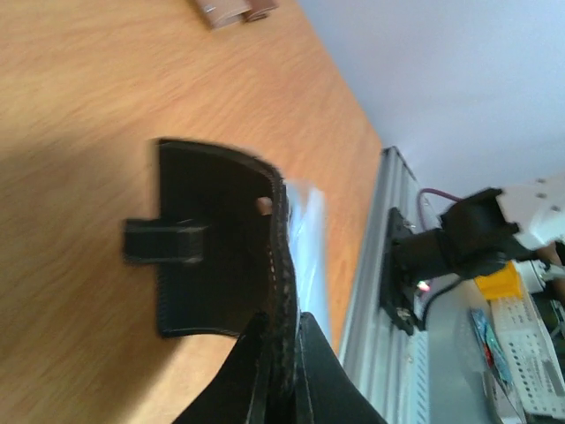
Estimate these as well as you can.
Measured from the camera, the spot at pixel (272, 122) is 36cm away.
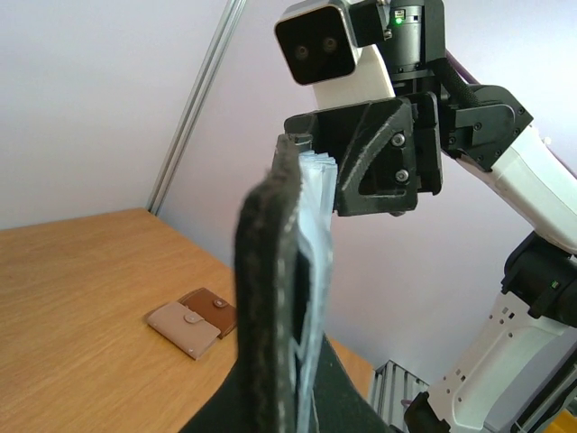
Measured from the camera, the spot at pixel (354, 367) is 75cm away.
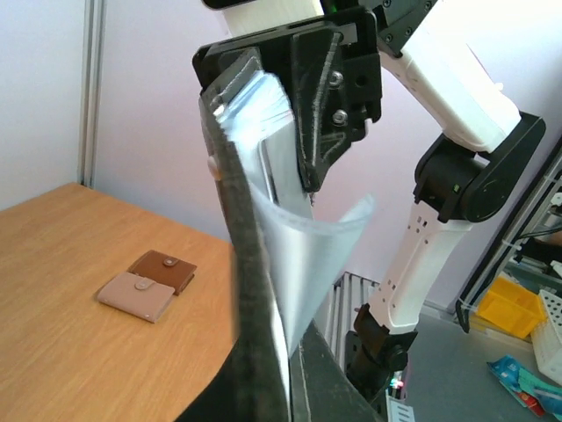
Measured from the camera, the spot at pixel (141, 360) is 50cm away.
